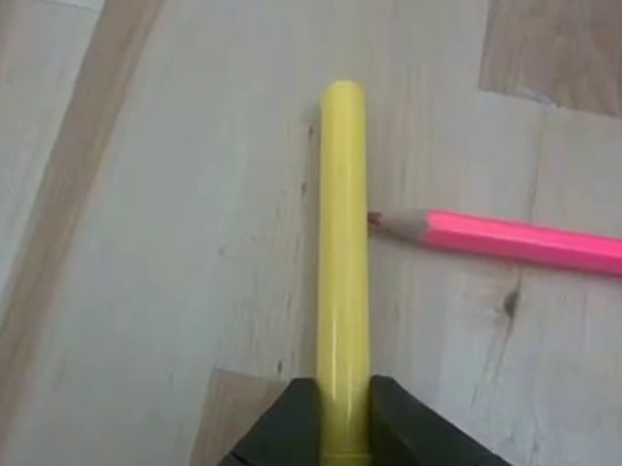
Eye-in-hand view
Q1. Of the gripper's left or right sides in the wrist camera view, which one lacks the pink pencil @ (621, 258)?
A1. left

Q2. If I crop the image to keep only what lies left of the gripper, will the pink pencil @ (621, 258) still be in the crop?
A2. no

